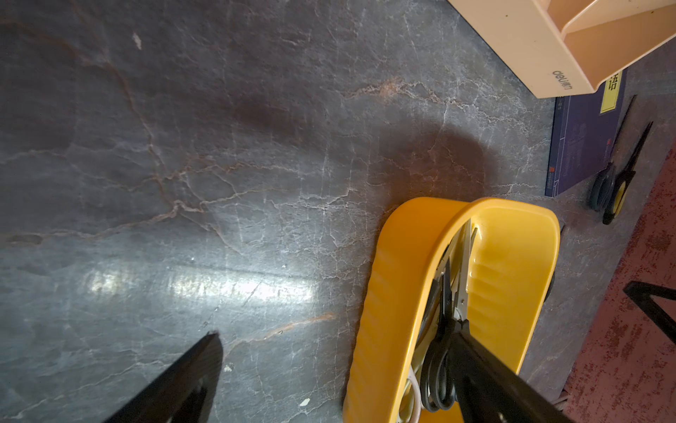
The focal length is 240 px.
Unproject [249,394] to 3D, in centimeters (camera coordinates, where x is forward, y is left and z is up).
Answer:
(17.5, 6.4, -12.7)

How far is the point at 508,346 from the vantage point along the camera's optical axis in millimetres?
232

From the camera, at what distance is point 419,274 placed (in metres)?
0.137

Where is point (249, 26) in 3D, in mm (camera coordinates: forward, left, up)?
(124, 45, 90)

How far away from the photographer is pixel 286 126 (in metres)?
0.144

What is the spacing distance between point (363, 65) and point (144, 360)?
0.708 feet

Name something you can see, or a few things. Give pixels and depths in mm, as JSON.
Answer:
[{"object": "box", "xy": [387, 292], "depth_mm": 166}]

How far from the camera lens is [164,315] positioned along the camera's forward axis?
137 mm

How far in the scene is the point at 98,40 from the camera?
0.101 metres

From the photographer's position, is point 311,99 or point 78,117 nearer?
point 78,117

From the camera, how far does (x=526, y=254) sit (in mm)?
221

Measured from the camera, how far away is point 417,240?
0.488ft

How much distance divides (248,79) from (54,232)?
0.114 metres

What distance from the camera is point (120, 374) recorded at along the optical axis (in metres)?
0.134

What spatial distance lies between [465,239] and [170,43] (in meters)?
0.255

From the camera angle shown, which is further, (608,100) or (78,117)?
(608,100)

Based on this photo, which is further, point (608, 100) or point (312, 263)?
point (608, 100)

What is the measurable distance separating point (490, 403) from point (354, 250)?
12.3cm
